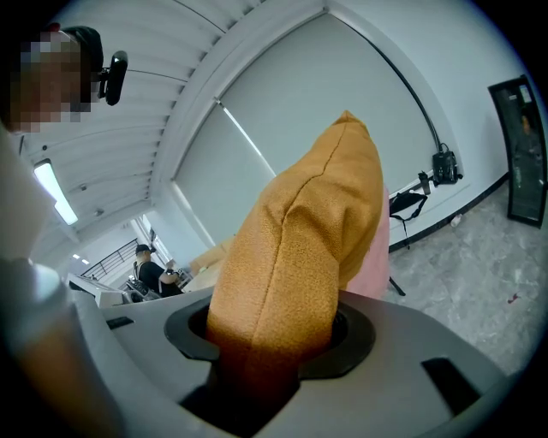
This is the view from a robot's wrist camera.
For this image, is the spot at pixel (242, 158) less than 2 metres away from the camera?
Yes
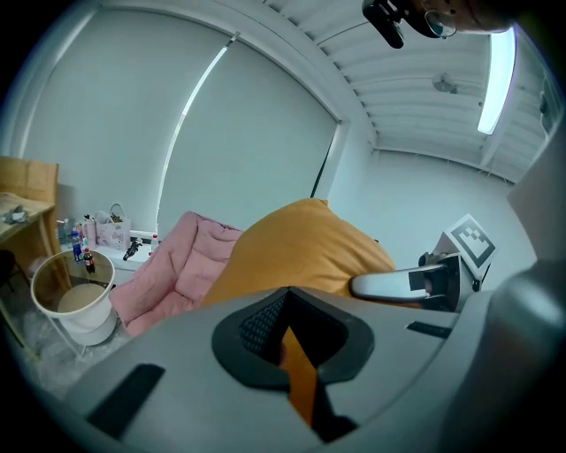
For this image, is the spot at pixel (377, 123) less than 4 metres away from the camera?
Yes
